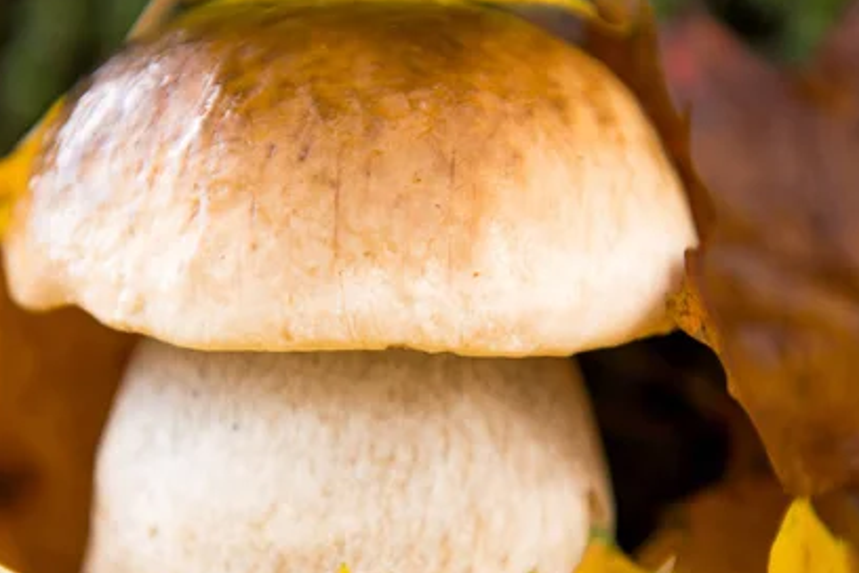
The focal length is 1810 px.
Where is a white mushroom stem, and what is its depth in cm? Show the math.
Location: (327, 500)
Endpoints: (87, 563), (596, 437)
Size in the image = √((596 − 87)² + (563 − 437)²) = 524 px
Real size ≈ 6.9 cm
Distance from the camera = focal length × real size / size in the image = 1810 × 6.9 / 524 = 23.8 cm
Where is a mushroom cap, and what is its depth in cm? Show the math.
Location: (352, 188)
Endpoints: (30, 182), (681, 194)
Size in the image = √((681 − 30)² + (194 − 182)²) = 651 px
Real size ≈ 7.8 cm
Distance from the camera = focal length × real size / size in the image = 1810 × 7.8 / 651 = 21.7 cm
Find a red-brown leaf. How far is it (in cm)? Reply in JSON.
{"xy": [811, 260], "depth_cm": 27.9}
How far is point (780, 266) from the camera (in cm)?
27.7
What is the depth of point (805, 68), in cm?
29.6
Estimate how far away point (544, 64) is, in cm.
22.9
